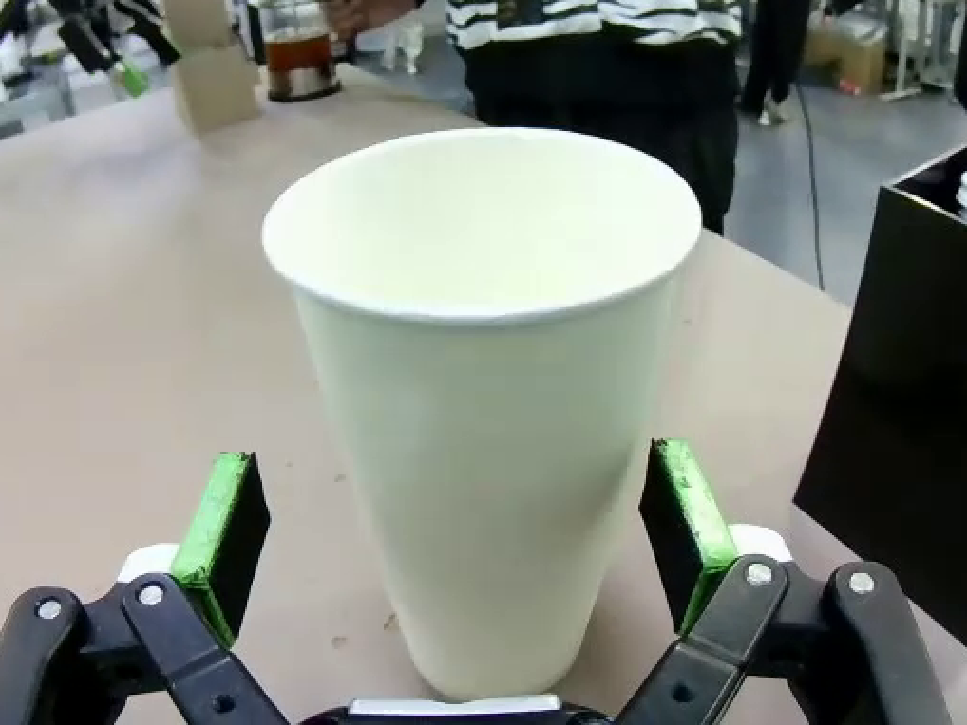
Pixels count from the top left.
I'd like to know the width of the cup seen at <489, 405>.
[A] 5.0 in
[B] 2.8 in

B

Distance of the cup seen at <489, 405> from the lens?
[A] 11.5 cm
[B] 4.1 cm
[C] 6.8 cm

A

